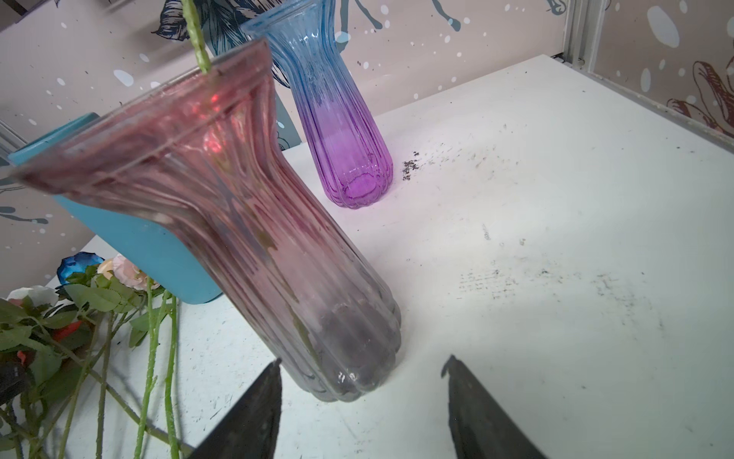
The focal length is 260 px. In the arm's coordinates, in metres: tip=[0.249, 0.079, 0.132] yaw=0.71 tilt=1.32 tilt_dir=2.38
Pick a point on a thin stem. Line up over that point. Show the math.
Thin stem: at (108, 338)
Going straight down, the gripper lands at: (428, 443)
Gap right in the image ≈ -0.414 m
Gap up in the image ≈ 0.132 m
Image right, in the arm's axes = (cos(yaw), sin(yaw)) = (cos(0.71), sin(0.71)) = (0.758, 0.652)
Image up, in the arm's axes = (-sin(yaw), cos(yaw)) = (-0.652, 0.758)
Move = gap right × image right + gap up × image up = -0.414 × (0.758, 0.652) + 0.132 × (-0.652, 0.758) = (-0.400, -0.170) m
Target = tip + move = (0.249, 0.079) + (-0.400, -0.170) = (-0.151, -0.091) m
Distance to move = √((-0.400)² + (-0.170)²) = 0.435 m
Already lined up (within 0.02 m)? 0.435 ≥ 0.02, so no
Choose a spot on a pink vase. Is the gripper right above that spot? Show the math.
Pink vase: at (179, 161)
Going straight down, the gripper lands at: (428, 443)
Gap right in the image ≈ -0.037 m
Gap up in the image ≈ 0.043 m
Image right, in the arm's axes = (cos(yaw), sin(yaw)) = (cos(0.71), sin(0.71)) = (0.758, 0.652)
Image up, in the arm's axes = (-sin(yaw), cos(yaw)) = (-0.652, 0.758)
Move = gap right × image right + gap up × image up = -0.037 × (0.758, 0.652) + 0.043 × (-0.652, 0.758) = (-0.056, 0.008) m
Target = tip + move = (0.249, 0.079) + (-0.056, 0.008) = (0.193, 0.087) m
Distance to move = √((-0.056)² + 0.008²) = 0.057 m
Lined up (within 0.02 m)? 0.057 ≥ 0.02, so no
